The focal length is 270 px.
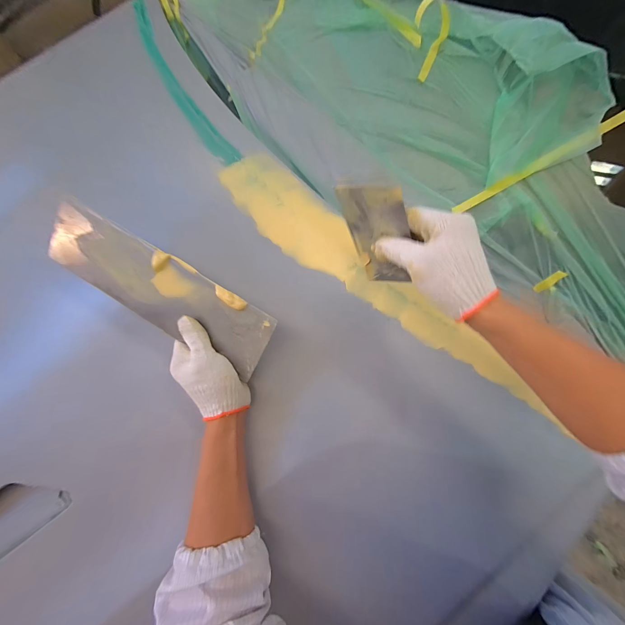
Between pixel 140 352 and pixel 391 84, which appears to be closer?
pixel 391 84

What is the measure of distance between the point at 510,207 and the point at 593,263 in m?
0.171

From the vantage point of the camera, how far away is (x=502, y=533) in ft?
1.290

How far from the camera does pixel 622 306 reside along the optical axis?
46.8 cm

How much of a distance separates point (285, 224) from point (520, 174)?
399 millimetres

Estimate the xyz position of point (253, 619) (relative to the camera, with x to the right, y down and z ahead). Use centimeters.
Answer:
(-6.0, 31.3, 27.6)

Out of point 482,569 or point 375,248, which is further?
point 482,569

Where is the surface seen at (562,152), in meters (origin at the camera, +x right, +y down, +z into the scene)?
(0.409, -0.261, 0.443)

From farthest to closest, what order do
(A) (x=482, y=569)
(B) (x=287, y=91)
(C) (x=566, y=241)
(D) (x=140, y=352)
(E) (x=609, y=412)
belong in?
(D) (x=140, y=352) > (B) (x=287, y=91) > (C) (x=566, y=241) > (A) (x=482, y=569) > (E) (x=609, y=412)

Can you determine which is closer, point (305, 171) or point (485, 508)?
point (485, 508)

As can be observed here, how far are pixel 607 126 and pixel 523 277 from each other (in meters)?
0.256

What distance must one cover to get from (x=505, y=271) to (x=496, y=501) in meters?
0.380

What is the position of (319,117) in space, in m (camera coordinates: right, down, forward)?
(0.015, -0.392, 0.546)

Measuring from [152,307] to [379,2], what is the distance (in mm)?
648

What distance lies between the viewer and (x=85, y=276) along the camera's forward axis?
38.0 centimetres

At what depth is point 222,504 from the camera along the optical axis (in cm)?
30.5

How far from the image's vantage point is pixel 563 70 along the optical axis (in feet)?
1.394

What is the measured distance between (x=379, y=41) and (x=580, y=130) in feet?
1.241

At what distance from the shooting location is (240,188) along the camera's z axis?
493 mm

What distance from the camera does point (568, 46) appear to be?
0.392 meters

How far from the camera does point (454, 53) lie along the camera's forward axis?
1.555 ft

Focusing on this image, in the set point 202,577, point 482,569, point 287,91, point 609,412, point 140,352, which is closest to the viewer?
point 609,412

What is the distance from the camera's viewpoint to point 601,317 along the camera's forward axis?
0.477 m
